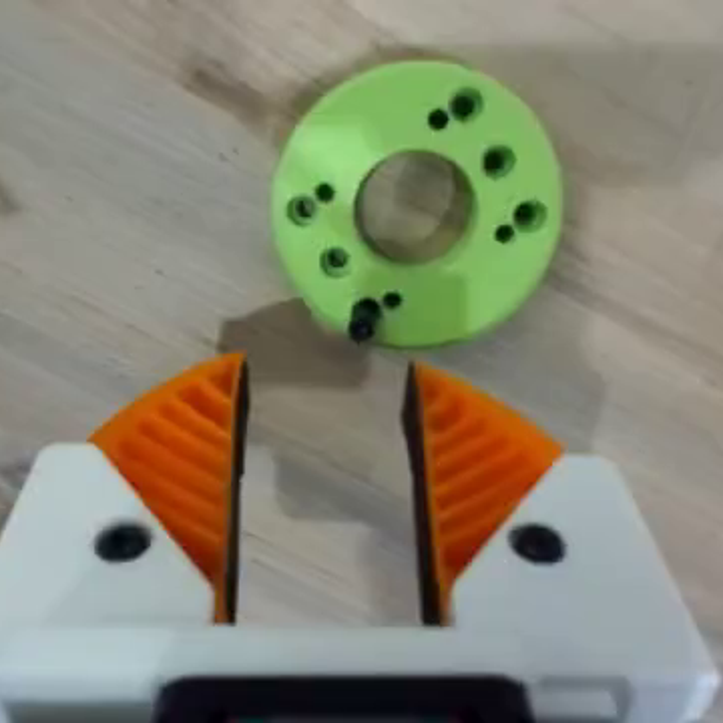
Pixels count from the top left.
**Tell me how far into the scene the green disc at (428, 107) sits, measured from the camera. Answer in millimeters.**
221 mm

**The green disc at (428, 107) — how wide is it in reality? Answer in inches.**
3.5 in

